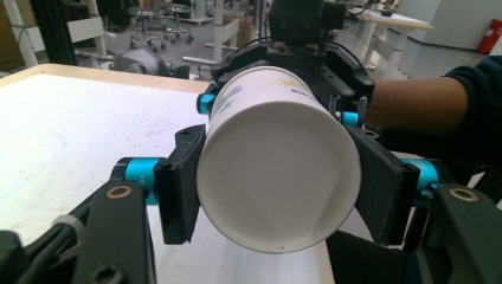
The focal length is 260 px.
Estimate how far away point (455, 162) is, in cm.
35.6
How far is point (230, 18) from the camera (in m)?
3.12
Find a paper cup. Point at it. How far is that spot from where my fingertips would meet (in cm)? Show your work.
Where the fingertips would meet: pixel (274, 156), depth ≈ 11.2 cm
Paper cup: pixel (280, 168), depth ≈ 8.1 cm
Forward = object depth − fingertip depth = 8.1 − 11.2 = -3.1 cm
Right of the fingertips ≈ -0.1 cm
Down from the fingertips ≈ 0.2 cm
Straight-line distance = √(forward² + right² + down²) = √((-3.1)² + (-0.1)² + 0.2²) = 3.1 cm
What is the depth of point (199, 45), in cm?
339.8
